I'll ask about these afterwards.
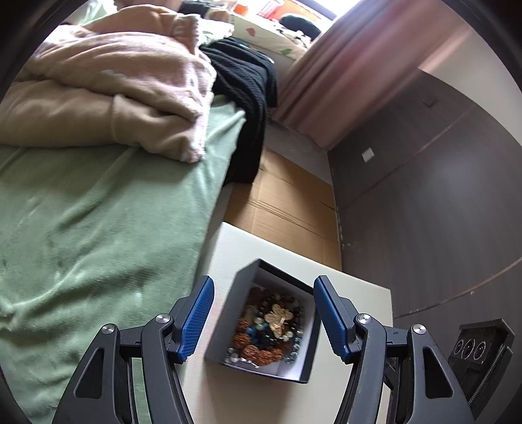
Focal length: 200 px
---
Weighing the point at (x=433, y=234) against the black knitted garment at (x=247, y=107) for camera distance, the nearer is the black knitted garment at (x=247, y=107).
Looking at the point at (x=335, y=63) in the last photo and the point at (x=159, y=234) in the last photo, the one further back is the point at (x=335, y=63) in the last photo.
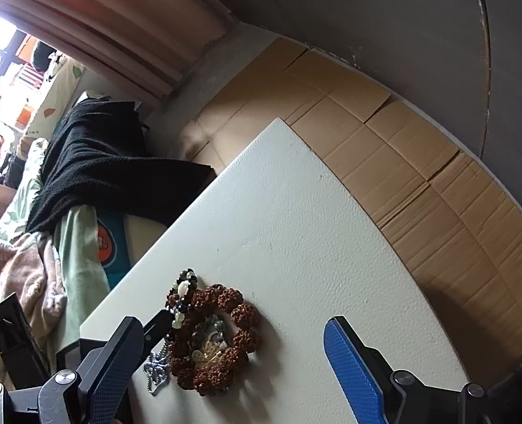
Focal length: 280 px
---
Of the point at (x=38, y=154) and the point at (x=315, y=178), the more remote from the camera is the point at (x=38, y=154).
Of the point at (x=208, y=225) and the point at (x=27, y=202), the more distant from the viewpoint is the point at (x=27, y=202).
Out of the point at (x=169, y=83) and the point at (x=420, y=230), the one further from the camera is the point at (x=169, y=83).
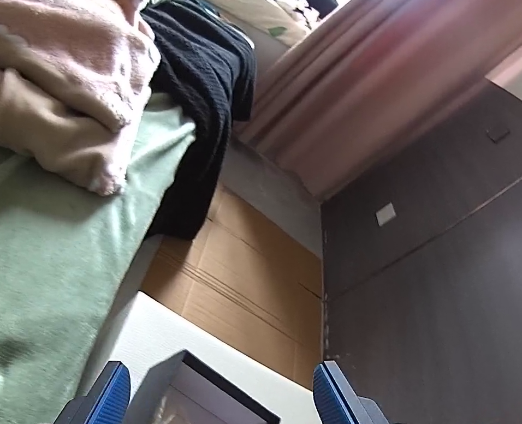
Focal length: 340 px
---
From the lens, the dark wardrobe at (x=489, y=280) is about 79.1 centimeters away.
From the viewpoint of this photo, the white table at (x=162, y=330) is 27.6 centimeters away.
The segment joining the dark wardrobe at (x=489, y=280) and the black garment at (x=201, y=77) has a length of 88.7 centimeters.
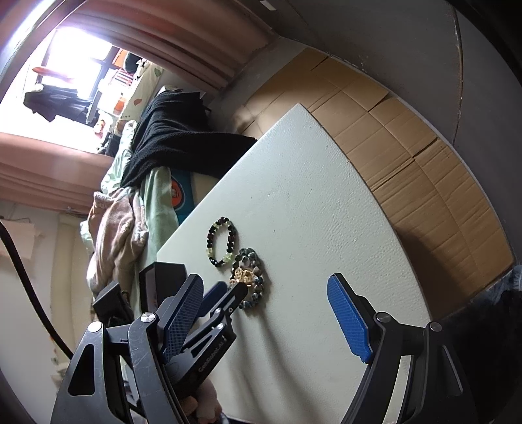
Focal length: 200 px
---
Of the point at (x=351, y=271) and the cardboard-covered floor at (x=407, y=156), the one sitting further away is the cardboard-covered floor at (x=407, y=156).
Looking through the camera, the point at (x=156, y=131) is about 70.9 centimeters away.
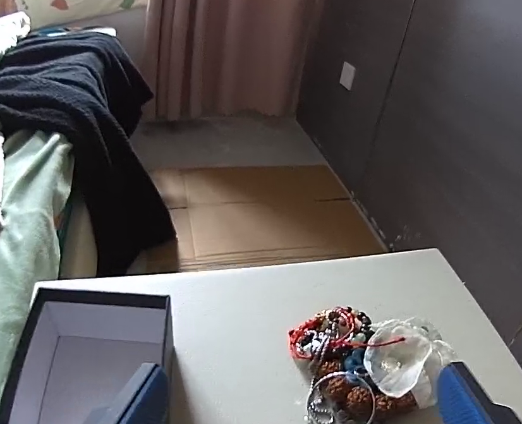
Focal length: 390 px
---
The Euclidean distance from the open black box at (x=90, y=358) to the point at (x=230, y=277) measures 15.1 centimeters.
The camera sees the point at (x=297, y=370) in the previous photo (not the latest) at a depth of 16.4 centimeters.
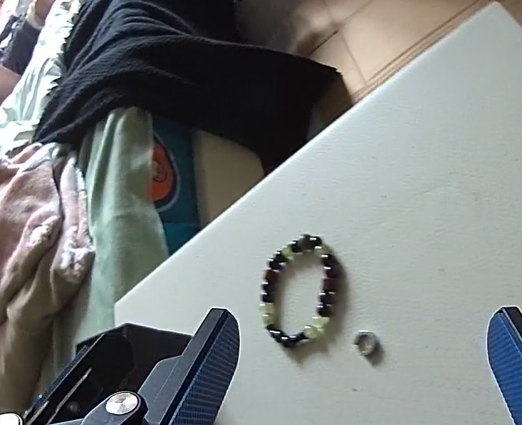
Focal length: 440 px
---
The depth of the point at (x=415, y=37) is 82.7 centimeters.
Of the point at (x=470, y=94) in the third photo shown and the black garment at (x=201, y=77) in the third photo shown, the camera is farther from the point at (x=470, y=94) in the third photo shown.
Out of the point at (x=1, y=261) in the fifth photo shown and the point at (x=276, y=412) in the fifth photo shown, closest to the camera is the point at (x=276, y=412) in the fifth photo shown.
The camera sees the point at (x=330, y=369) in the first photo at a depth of 24.7 centimeters.
